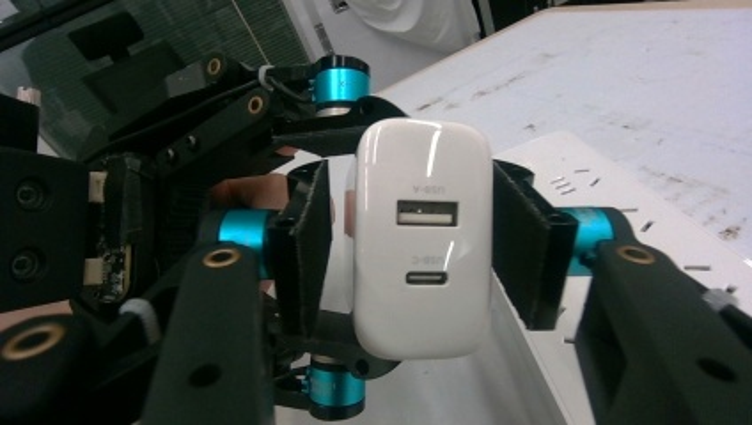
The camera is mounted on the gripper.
Moving leftward in the image from the adapter @ (424, 186), is the gripper heading toward or away from the white power strip @ (580, 181)?
a: away from b: toward
-> a
To shift a zoomed-in viewing window from the white power strip @ (580, 181) over to the adapter @ (424, 186), would the window move right or left?
a: left b: right
-> a
